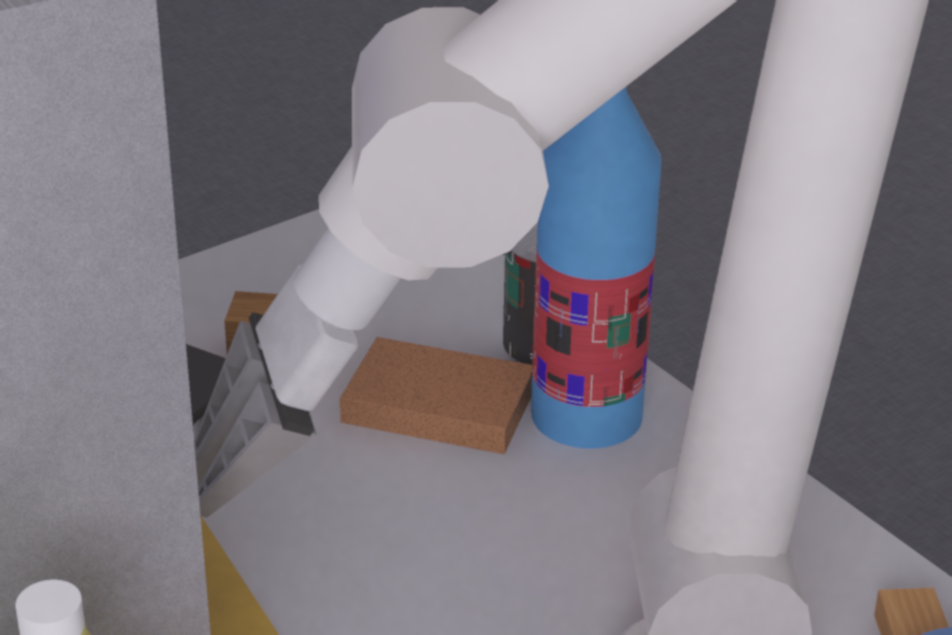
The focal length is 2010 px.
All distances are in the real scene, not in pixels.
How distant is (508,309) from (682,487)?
44.6 centimetres

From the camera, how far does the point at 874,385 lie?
2.974m

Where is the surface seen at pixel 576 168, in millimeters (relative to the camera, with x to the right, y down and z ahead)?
(71, -105, 1416)

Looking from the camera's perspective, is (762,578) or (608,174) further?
(608,174)

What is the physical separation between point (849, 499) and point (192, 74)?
161.8 centimetres

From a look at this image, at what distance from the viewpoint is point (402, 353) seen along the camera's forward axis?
1.602 m

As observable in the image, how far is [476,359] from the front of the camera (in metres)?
1.596

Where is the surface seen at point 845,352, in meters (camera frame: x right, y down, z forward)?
(0.560, 0.053, 3.043)

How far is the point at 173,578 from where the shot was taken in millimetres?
1075

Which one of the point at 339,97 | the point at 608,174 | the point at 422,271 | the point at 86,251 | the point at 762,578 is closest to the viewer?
the point at 86,251

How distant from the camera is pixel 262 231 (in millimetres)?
1799

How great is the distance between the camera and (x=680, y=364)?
3012 millimetres

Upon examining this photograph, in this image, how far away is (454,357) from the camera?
1.598 meters

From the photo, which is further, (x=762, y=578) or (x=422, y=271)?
(x=762, y=578)

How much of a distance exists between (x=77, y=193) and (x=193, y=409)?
65.2cm

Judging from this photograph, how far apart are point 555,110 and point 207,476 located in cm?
31.5

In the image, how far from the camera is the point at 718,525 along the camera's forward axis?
3.877 feet
